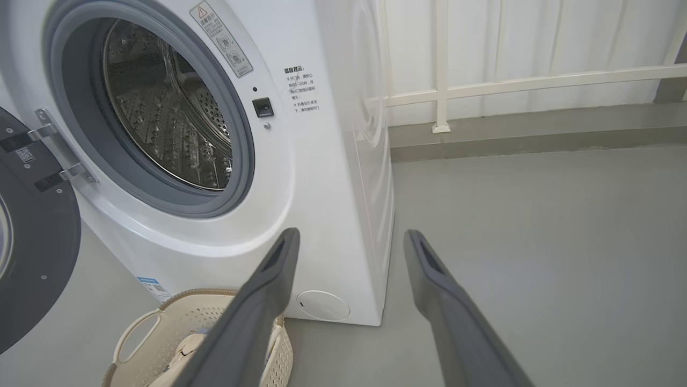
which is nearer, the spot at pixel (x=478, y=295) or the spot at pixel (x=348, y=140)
spot at pixel (x=348, y=140)

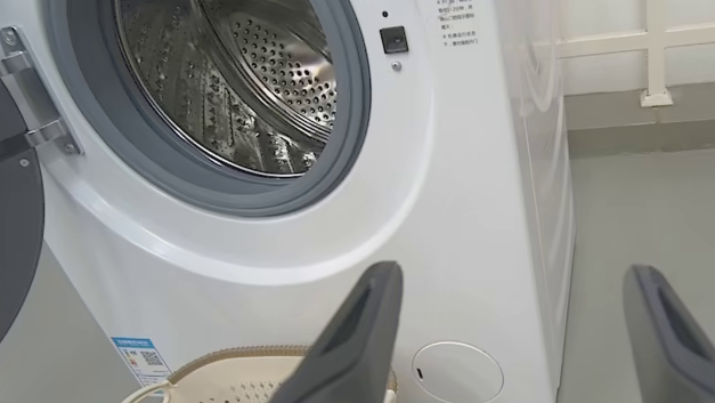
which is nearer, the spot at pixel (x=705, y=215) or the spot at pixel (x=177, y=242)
spot at pixel (x=177, y=242)

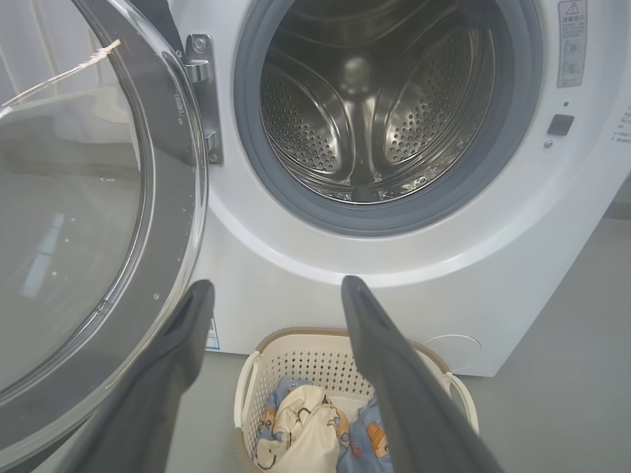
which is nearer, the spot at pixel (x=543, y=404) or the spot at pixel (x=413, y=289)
spot at pixel (x=413, y=289)

